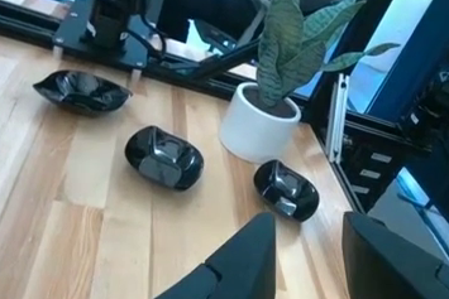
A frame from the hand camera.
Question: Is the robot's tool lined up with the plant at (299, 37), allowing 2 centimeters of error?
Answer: No

